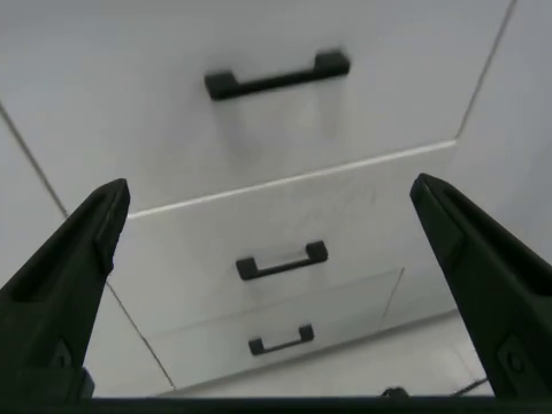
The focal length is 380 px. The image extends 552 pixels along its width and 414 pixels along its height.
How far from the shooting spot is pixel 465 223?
0.347 ft

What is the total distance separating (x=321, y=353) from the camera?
2.381 ft

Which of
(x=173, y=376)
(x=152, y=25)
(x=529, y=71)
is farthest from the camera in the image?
(x=173, y=376)

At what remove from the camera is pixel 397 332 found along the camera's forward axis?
29.84 inches

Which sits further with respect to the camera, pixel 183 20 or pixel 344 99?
pixel 344 99

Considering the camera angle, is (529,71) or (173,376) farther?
(173,376)

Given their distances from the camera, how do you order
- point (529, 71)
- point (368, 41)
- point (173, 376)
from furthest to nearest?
point (173, 376)
point (529, 71)
point (368, 41)

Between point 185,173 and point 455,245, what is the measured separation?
0.234 m

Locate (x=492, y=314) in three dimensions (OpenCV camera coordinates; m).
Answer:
(0.051, 0.026, 0.093)

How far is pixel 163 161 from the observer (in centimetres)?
28.7

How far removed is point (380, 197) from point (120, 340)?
343mm

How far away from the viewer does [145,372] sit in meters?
0.507

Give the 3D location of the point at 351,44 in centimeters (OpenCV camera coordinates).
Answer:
(5.3, -11.7, 27.6)

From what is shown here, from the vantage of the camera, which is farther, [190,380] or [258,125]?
[190,380]

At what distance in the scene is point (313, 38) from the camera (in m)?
0.263

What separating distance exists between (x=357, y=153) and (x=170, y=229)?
0.184m

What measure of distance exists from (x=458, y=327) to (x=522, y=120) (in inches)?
20.49

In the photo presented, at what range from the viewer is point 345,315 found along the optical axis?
58.7 centimetres

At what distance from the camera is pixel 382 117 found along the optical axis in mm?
333

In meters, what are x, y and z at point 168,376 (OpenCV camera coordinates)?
(-0.161, 0.254, 0.544)

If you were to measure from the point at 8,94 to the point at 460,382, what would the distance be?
0.823 metres

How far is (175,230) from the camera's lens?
0.338m

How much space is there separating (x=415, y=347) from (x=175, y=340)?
0.499 meters
